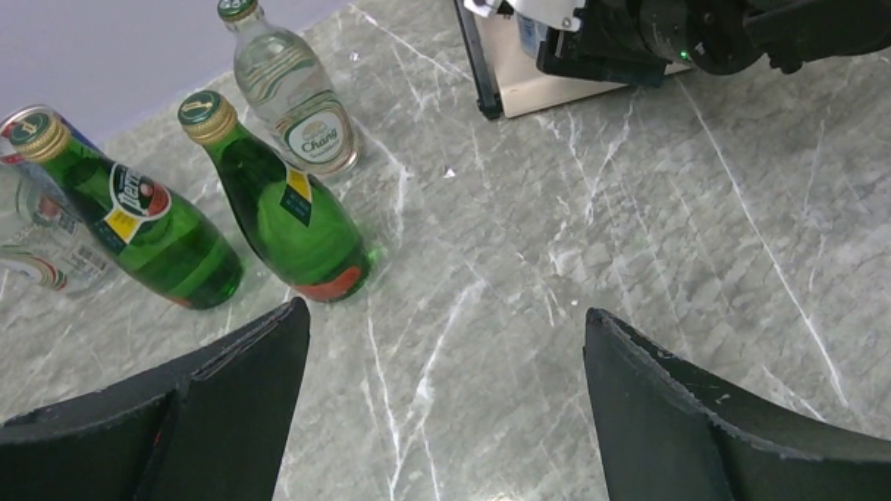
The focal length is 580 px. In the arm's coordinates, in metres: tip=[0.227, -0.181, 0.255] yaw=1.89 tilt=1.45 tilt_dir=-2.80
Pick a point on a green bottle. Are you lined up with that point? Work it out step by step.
Green bottle: at (157, 238)
Spot straight below the gripper: (529, 492)
Gap right in the picture ≈ -0.242 m
Gap up in the picture ≈ 0.151 m
Picture right, in the arm's axes = (cos(yaw), sin(yaw)) = (cos(1.89), sin(1.89)) = (-0.314, 0.949)
Picture up, in the arm's axes = (-sin(yaw), cos(yaw)) = (-0.949, -0.314)
Move = gap right * picture right + gap up * picture up = -0.242 * (-0.314, 0.949) + 0.151 * (-0.949, -0.314) = (-0.067, -0.277) m
Target = tip + move = (0.227, -0.181) + (-0.067, -0.277) = (0.160, -0.458) m
Distance to move = sqrt((-0.067)^2 + (-0.277)^2) = 0.285 m
Lined up (within 0.02 m)? 0.285 >= 0.02, so no
